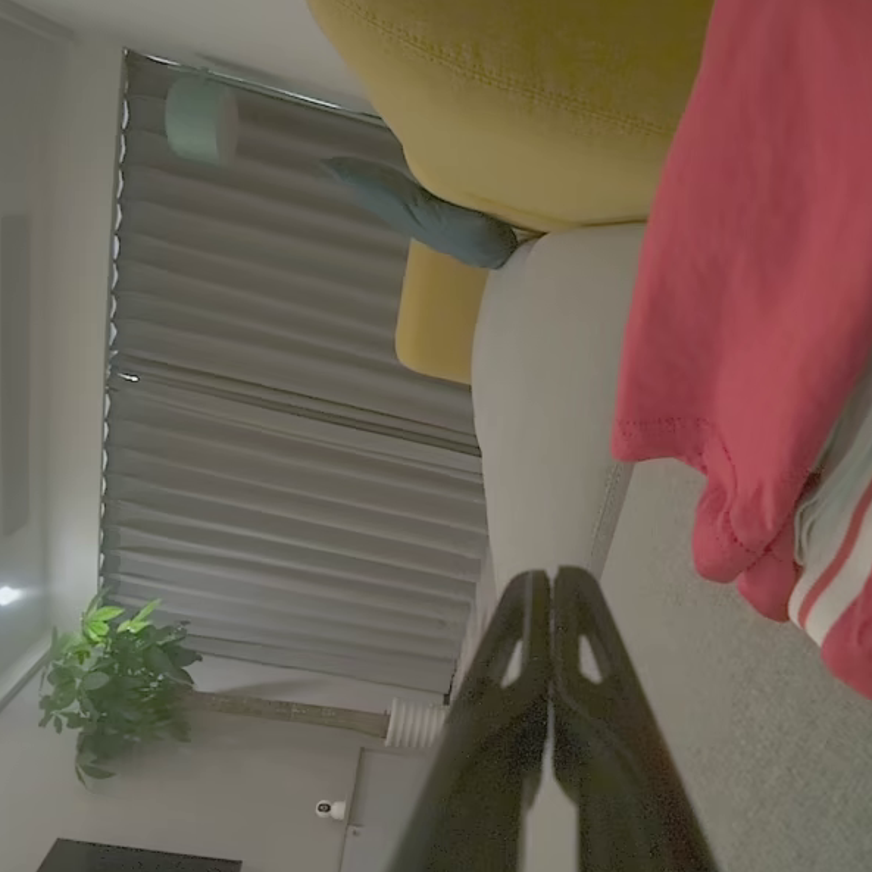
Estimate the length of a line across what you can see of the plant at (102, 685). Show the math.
Physical size: about 67.1 cm
Edges: (43, 713), (183, 647)
Size in pixels = sqrt((183 - 43)^2 + (713 - 647)^2) = 155 px
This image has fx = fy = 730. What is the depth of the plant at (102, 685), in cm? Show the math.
Distance = focal length * physical size / size in pixels = 730 * 67.1 / 155 = 316.0 cm
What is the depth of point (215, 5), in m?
1.839
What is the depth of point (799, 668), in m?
0.219
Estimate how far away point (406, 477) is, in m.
3.969
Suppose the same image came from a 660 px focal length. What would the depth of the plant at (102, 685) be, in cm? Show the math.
Distance = focal length * physical size / size in pixels = 660 * 67.1 / 155 = 285.7 cm
